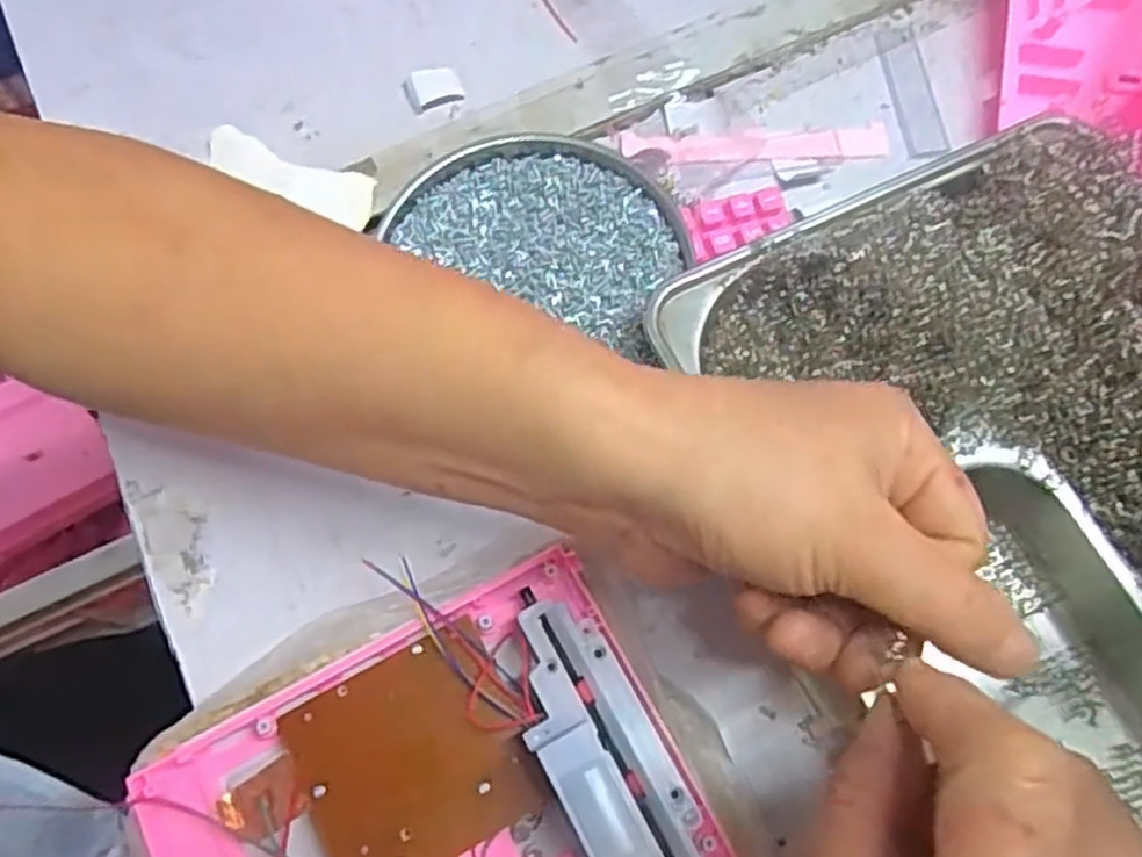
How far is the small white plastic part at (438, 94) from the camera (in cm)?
41.0
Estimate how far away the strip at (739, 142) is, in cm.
40.8
